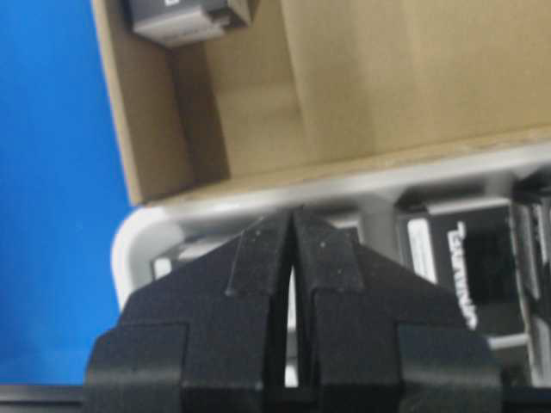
Tell me the distance from the camera to pixel (x=318, y=14).
29.6 cm
Camera distance of pixel (x=535, y=47)?
28.2 cm
Please report the distance between the lens and pixel (x=168, y=195).
27.7 cm
What's the distance between pixel (x=360, y=22) and pixel (x=535, y=77)?
9.3 cm
dist pixel (x=535, y=47) to pixel (x=385, y=161)?
10.5 cm
Tell me: pixel (x=360, y=22) or pixel (x=385, y=161), which is nearer the camera?
Pixel (x=385, y=161)
Can you tell how far pixel (x=535, y=77) is from the camera?
28.4 cm
Let me know the depth of pixel (x=126, y=67).
25.7 cm
